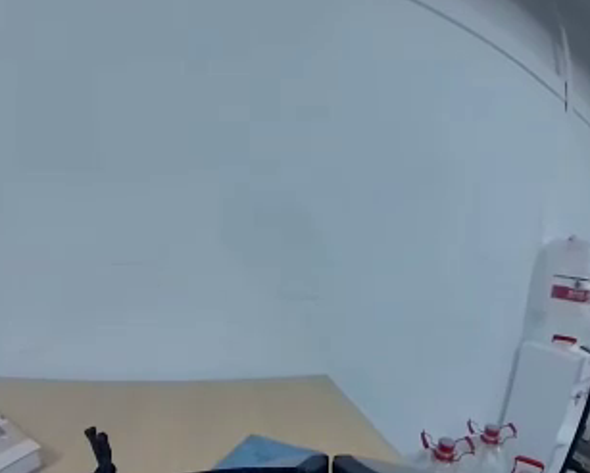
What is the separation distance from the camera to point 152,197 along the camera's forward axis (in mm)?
711

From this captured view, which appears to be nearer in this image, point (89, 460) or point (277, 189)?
point (89, 460)

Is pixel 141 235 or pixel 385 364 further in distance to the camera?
pixel 385 364

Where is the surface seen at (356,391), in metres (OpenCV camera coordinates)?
(0.187, 0.479, 0.800)

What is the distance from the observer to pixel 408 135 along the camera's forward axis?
89.8cm

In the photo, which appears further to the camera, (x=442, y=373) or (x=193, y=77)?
(x=442, y=373)

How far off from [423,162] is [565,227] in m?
0.985

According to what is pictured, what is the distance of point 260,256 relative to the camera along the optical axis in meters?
0.765

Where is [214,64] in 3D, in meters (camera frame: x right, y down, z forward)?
(-0.221, -0.468, 0.765)

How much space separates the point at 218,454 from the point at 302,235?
0.562 meters

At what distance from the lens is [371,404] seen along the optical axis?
809mm

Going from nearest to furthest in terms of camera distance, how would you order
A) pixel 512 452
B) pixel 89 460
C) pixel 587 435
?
pixel 89 460 < pixel 512 452 < pixel 587 435

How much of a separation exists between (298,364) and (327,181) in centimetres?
52.3

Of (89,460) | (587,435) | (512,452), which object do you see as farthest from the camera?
(587,435)

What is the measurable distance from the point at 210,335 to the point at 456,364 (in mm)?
878

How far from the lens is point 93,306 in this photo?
25.74 inches

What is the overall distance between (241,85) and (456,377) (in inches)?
47.47

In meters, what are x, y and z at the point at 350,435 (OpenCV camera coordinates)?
(0.100, 0.377, 0.459)

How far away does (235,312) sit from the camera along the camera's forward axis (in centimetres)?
73.9

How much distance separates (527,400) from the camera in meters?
0.871

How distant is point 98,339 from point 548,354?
5.214 feet

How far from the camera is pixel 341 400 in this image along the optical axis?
607mm

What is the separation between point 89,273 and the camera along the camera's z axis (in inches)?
25.92
